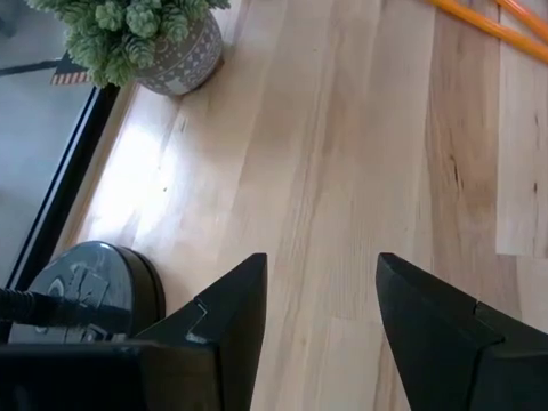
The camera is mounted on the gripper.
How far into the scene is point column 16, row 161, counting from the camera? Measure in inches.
91.9 in, roughly.
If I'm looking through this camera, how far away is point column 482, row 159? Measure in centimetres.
Close to 21.8 cm.
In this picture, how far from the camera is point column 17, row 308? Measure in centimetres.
Roughly 28.3 cm from the viewpoint.
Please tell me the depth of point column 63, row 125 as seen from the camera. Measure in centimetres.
The depth is 227.1 cm.
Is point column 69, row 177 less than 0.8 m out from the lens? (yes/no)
Yes.
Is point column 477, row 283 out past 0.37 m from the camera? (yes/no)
No.
